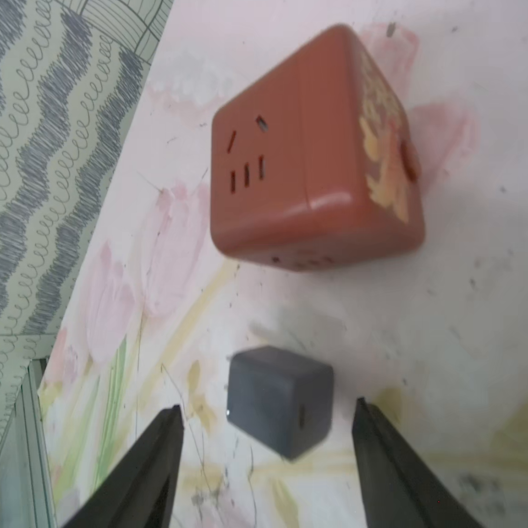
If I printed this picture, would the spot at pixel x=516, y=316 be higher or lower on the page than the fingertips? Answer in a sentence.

In the picture, the spot at pixel x=516, y=316 appears higher than the fingertips.

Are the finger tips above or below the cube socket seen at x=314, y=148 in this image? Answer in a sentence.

The finger tips appear below the cube socket seen at x=314, y=148 in the image.

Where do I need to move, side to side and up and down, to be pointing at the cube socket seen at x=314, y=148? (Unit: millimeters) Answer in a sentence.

That's 13 mm right and 73 mm up.

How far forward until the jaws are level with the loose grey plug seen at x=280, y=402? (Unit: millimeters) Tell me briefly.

Something like 14 mm.

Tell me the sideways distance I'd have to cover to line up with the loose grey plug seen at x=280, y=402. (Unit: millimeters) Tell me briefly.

Close to 5 mm right.

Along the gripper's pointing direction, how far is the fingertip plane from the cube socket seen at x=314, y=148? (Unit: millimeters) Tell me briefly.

Roughly 22 mm ahead of the tips.

